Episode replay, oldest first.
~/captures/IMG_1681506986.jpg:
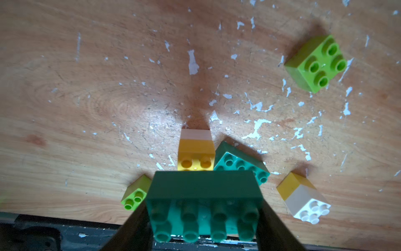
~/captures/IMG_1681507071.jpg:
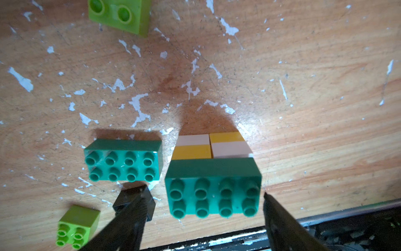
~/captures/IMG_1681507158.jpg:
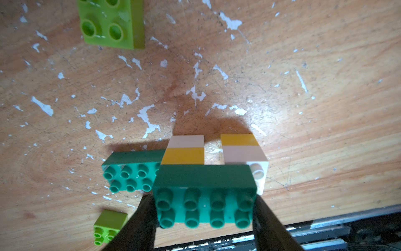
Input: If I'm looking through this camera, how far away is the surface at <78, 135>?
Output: 13.9 centimeters.
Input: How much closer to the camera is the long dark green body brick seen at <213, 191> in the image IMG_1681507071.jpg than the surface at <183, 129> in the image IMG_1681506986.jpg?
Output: 5.5 centimeters.
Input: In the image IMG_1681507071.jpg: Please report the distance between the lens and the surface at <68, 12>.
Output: 10.4 centimeters.
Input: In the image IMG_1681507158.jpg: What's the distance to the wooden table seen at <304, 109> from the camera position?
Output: 12.4 centimeters.
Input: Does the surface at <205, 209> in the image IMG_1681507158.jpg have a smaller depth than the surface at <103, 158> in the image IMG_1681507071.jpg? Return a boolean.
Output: True
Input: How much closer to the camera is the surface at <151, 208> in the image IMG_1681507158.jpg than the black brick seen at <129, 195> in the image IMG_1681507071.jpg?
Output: 7.1 centimeters.
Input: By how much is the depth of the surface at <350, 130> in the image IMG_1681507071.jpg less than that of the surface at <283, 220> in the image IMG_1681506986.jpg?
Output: 7.9 centimeters.
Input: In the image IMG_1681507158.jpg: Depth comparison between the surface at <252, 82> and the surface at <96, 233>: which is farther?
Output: The surface at <96, 233>.
